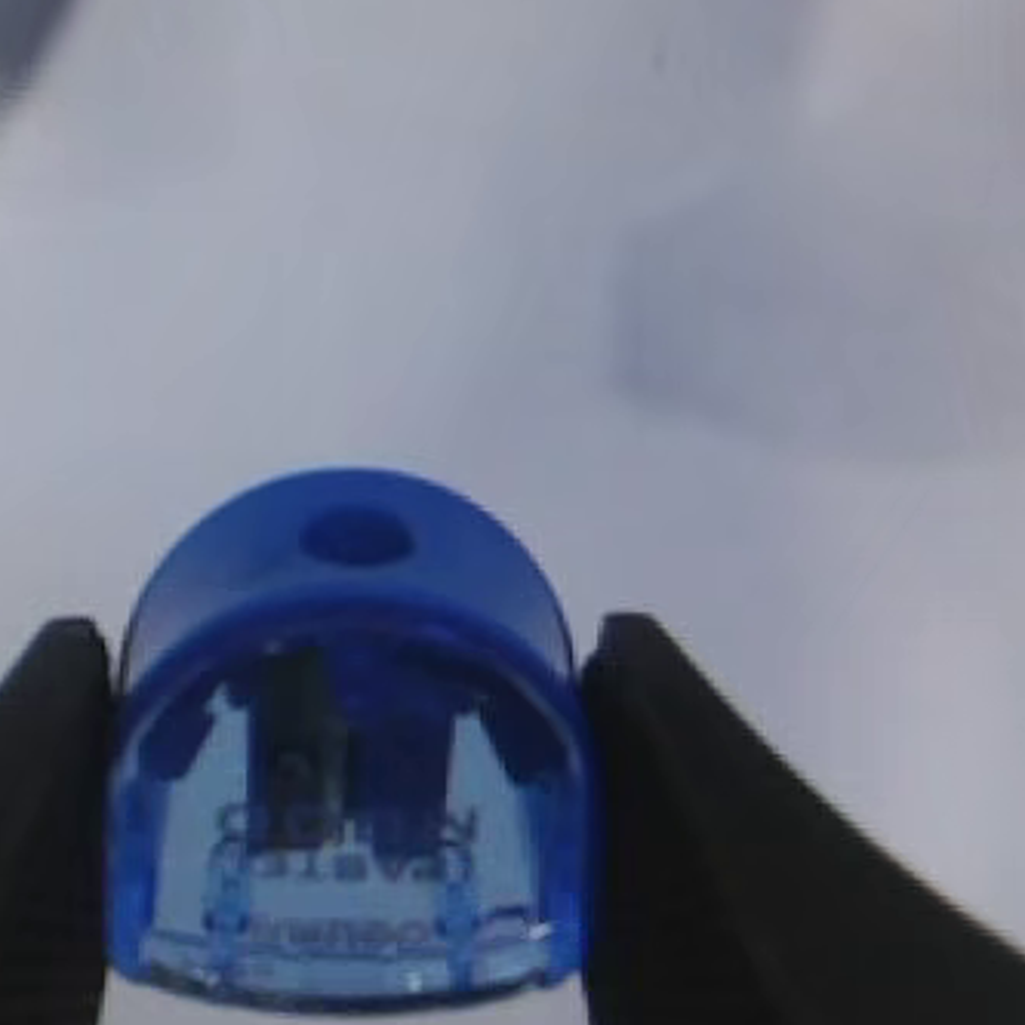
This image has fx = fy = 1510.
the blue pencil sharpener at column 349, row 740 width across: 1.3 inches
